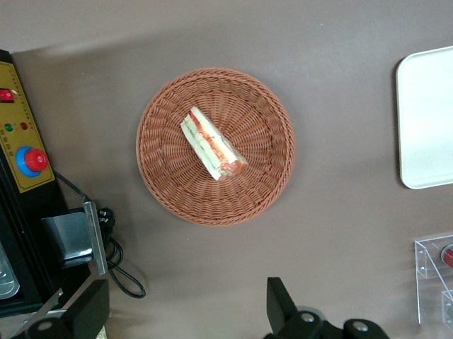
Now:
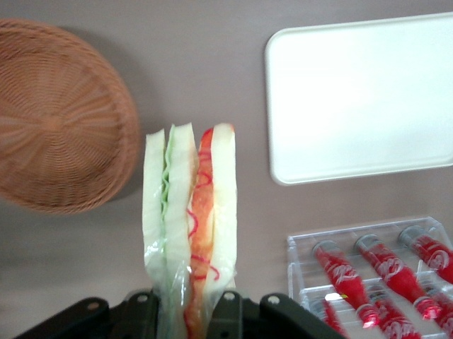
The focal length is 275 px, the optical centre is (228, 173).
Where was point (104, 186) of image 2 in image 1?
[258, 198]
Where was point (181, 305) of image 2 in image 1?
out of view
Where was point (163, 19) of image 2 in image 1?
[309, 56]
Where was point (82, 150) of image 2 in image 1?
hidden
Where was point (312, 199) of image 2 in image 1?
[438, 203]
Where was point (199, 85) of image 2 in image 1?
[336, 107]
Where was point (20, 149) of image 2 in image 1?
[186, 171]
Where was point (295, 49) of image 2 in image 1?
[422, 69]
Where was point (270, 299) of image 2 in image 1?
on the gripper
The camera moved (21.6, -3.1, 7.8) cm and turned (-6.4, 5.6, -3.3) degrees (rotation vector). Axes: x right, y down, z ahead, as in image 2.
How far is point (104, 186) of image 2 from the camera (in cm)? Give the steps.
Match in image 1: (258, 198)
Lens distortion: small
Without the rotation = (258, 198) rotated by (6.4, -5.6, 3.3) degrees = (230, 168)
Parallax in x = 230 − 104 = 126 px
Pixels from centre = 230 − 228 = 2 px
Depth = (focal length × move right − pixels from centre × move ahead) ÷ parallax = (275 × 21.6 − 2 × 7.8) ÷ 126 = (5940 − 15.6) ÷ 126 = 5924.4 ÷ 126 = 47.0 cm
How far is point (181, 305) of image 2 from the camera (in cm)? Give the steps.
Match in image 1: out of view, so can't triangulate
Depth by eye ≈ 11.0 cm
